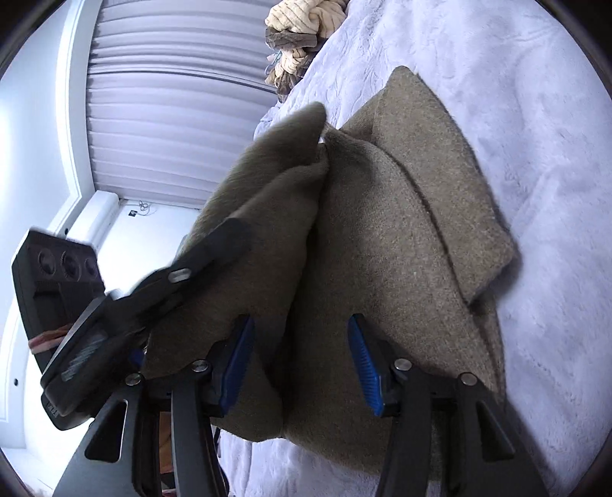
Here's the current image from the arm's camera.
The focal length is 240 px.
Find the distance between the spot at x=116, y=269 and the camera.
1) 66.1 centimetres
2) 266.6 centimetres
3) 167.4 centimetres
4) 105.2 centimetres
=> 3
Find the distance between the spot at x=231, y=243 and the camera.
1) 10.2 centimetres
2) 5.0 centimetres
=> 1
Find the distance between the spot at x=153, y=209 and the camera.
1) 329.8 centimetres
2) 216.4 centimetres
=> 2
